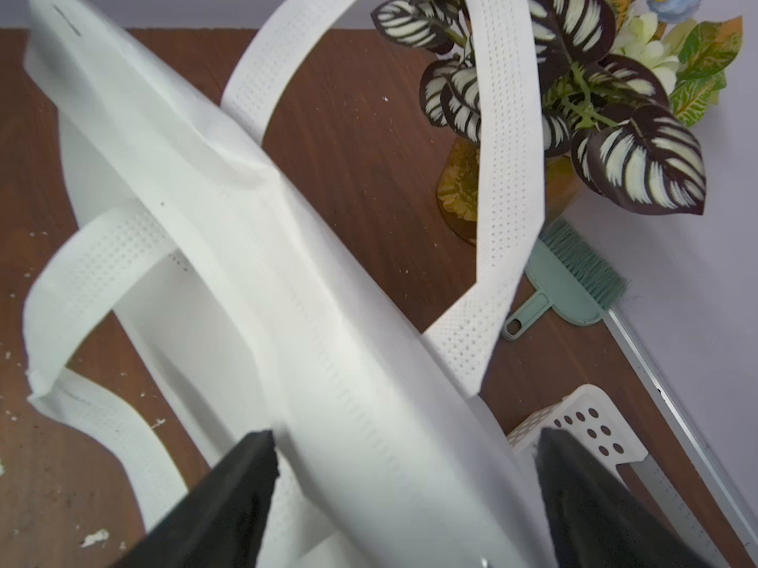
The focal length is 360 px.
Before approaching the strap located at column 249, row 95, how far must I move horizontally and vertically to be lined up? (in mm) 51 millimetres to the left, then 76 millimetres up
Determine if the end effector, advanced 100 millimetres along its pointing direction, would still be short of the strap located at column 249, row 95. nope
